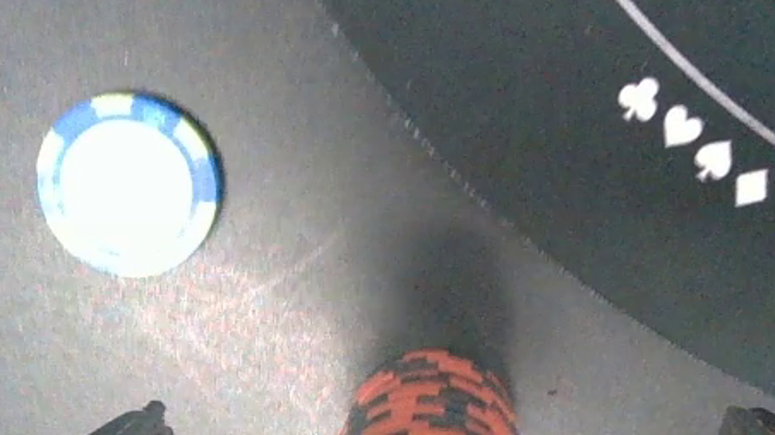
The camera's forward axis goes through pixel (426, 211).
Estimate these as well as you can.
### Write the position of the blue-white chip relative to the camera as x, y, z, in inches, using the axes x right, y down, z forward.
(-2.6, -0.4, 5.8)

